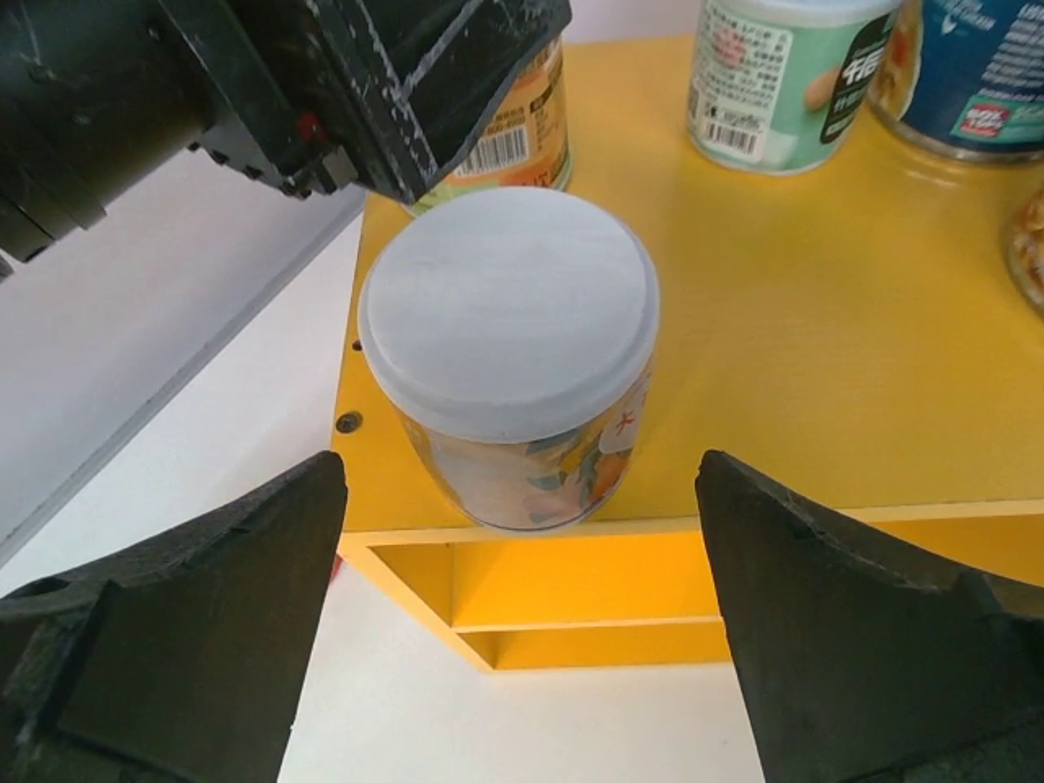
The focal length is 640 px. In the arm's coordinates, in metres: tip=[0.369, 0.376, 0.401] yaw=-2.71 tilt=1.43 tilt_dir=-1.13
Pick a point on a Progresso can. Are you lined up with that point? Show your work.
Progresso can: pixel (958, 82)
Where the gripper would land if lowered straight down: (519, 463)
Offset right in the picture ≈ 0.156 m
Offset up in the picture ≈ 0.145 m
Picture right, in the arm's axes = (cos(yaw), sin(yaw)) = (cos(-2.71), sin(-2.71)) = (-0.908, -0.418)
Picture up, in the arm's axes = (-sin(yaw), cos(yaw)) = (0.418, -0.908)
Move = offset right · picture right + offset up · picture up = 0.156 · (-0.908, -0.418) + 0.145 · (0.418, -0.908) = (-0.081, -0.197) m
Target = tip + move = (0.369, 0.376) + (-0.081, -0.197) = (0.288, 0.179) m
Length of the move = √((-0.081)² + (-0.197)²) = 0.213 m
Lined up (within 0.02 m)? 0.213 ≥ 0.02, so no
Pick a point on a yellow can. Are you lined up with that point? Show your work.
Yellow can: pixel (524, 147)
Where the gripper would land if lowered straight down: (519, 463)
Offset right in the picture ≈ 0.001 m
Offset up in the picture ≈ 0.123 m
Picture right, in the arm's axes = (cos(yaw), sin(yaw)) = (cos(-2.71), sin(-2.71)) = (-0.908, -0.418)
Picture up, in the arm's axes = (-sin(yaw), cos(yaw)) = (0.418, -0.908)
Move = offset right · picture right + offset up · picture up = 0.001 · (-0.908, -0.418) + 0.123 · (0.418, -0.908) = (0.051, -0.112) m
Target = tip + move = (0.369, 0.376) + (0.051, -0.112) = (0.420, 0.264) m
Length of the move = √(0.051² + (-0.112)²) = 0.123 m
Lined up (within 0.02 m)? 0.123 ≥ 0.02, so no
